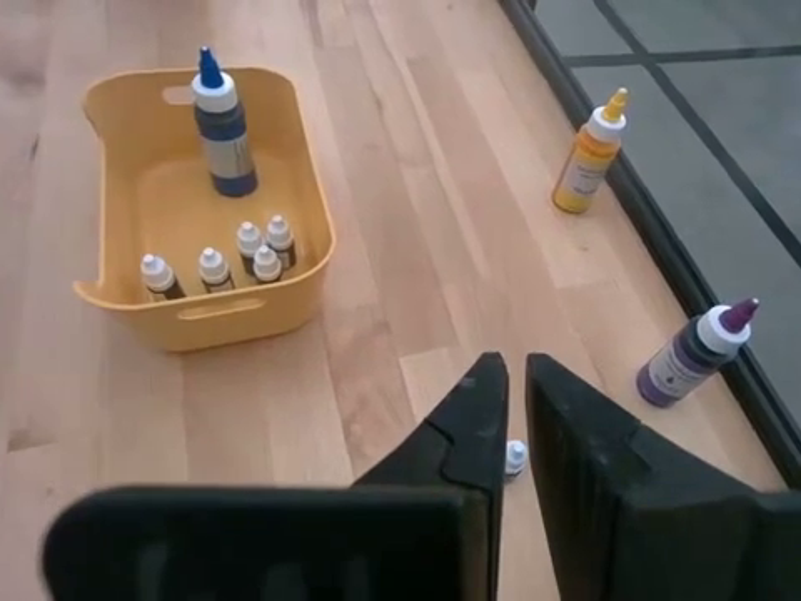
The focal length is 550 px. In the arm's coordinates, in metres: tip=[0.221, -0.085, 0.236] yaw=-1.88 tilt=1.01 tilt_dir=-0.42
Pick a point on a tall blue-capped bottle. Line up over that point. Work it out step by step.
Tall blue-capped bottle: pixel (226, 136)
Spot straight below the gripper: (405, 590)
Gap right in the picture ≈ -0.151 m
Gap up in the picture ≈ 0.275 m
Picture right, in the arm's axes = (cos(yaw), sin(yaw)) = (cos(-1.88), sin(-1.88)) = (-0.304, -0.953)
Picture up, in the arm's axes = (-sin(yaw), cos(yaw)) = (0.953, -0.304)
Move = gap right * picture right + gap up * picture up = -0.151 * (-0.304, -0.953) + 0.275 * (0.953, -0.304) = (0.308, 0.060) m
Goal = tip + move = (0.221, -0.085) + (0.308, 0.060) = (0.529, -0.025) m
Distance to move = sqrt(0.308^2 + 0.060^2) = 0.314 m
Already lined up (within 0.02 m)? 0.314 >= 0.02, so no
